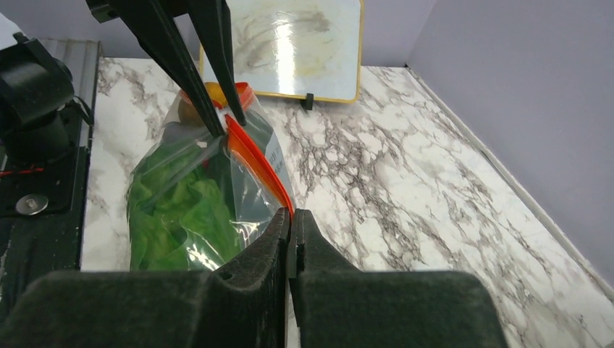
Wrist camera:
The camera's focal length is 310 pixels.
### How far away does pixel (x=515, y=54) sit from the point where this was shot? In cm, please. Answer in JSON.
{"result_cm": 61.3}

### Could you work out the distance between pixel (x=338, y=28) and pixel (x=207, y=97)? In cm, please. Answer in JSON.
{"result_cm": 50.5}

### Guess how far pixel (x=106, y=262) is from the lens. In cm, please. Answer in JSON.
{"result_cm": 34.4}

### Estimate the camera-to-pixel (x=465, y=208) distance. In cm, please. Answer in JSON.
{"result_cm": 53.9}

